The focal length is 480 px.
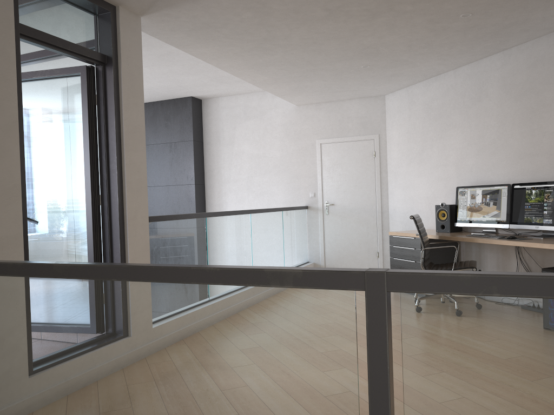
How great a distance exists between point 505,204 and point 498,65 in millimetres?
1514

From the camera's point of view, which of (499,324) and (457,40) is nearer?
(499,324)

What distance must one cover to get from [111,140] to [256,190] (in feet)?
14.6

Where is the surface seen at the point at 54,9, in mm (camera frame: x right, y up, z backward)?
(-1506, 1342, -3246)

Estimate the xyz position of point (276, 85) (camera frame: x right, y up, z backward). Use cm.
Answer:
(-1, 159, -623)

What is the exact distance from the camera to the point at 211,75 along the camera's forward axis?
6797mm

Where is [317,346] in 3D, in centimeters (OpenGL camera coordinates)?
(11, -37, -128)

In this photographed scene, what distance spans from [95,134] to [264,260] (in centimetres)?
303

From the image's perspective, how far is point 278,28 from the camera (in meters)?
4.21

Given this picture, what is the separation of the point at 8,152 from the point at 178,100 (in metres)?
5.61

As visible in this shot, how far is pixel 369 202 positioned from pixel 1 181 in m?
5.40

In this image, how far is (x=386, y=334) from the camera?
118 cm

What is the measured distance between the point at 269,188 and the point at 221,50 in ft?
11.1

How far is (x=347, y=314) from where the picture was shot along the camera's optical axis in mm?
1241

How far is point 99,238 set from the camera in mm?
3630

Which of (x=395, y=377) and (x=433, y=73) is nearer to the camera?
(x=395, y=377)

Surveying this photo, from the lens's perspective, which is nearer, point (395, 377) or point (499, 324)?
point (499, 324)

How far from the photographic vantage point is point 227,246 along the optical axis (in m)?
5.23

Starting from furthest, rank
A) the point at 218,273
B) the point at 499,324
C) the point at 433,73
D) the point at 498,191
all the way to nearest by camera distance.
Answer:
the point at 433,73, the point at 498,191, the point at 218,273, the point at 499,324

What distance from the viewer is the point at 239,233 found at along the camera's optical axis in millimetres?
5498

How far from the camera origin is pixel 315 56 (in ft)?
16.6

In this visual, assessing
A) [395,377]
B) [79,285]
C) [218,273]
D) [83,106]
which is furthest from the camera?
[83,106]

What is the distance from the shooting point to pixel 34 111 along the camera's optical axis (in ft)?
12.2
